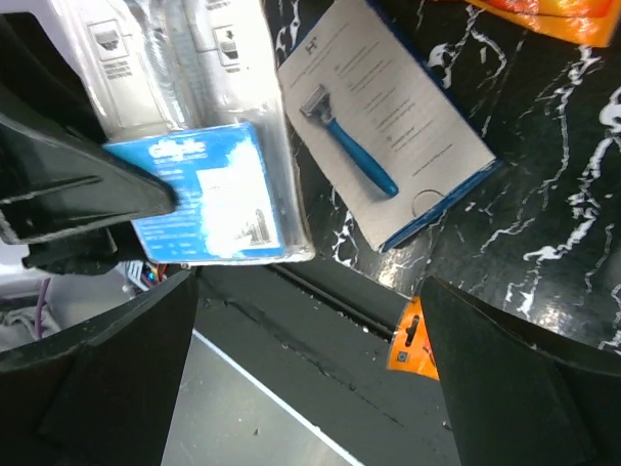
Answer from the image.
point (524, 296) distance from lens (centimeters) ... 29.2
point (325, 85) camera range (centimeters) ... 33.7
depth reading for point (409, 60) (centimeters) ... 29.8
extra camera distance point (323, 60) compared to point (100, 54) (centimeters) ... 15.3
